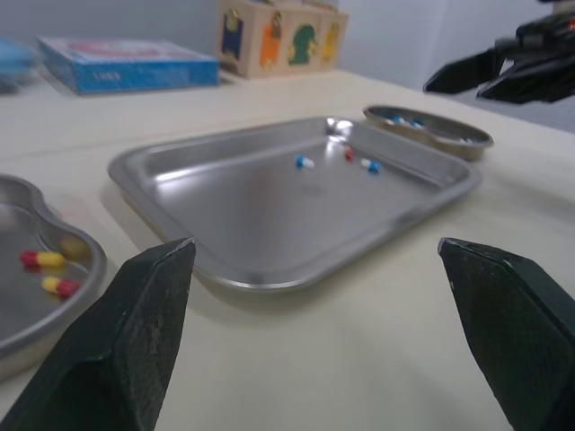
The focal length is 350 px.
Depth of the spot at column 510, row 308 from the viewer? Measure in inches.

About 2.8 in.

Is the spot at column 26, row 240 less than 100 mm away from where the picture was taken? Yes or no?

No.

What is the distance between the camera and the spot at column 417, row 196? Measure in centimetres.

I'd estimate 33.4 cm.

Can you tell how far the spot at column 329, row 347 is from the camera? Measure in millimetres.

Approximately 175 mm.

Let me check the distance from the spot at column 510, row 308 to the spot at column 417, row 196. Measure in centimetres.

It's about 27.6 cm.

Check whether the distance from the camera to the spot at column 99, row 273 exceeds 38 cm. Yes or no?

No.

